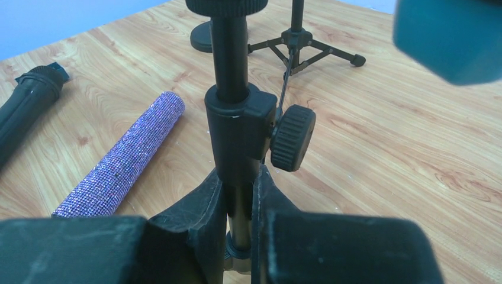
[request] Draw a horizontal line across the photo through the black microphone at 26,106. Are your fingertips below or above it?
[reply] below
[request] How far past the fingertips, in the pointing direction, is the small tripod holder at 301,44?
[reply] 23.6 centimetres
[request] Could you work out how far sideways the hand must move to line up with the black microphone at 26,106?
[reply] left 29.0 centimetres
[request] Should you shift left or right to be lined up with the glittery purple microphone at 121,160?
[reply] left
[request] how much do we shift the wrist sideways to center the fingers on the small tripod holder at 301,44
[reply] right 7.7 centimetres
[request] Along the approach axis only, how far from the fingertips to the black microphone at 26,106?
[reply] 16.7 centimetres
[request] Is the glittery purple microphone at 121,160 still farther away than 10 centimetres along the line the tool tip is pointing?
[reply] nope
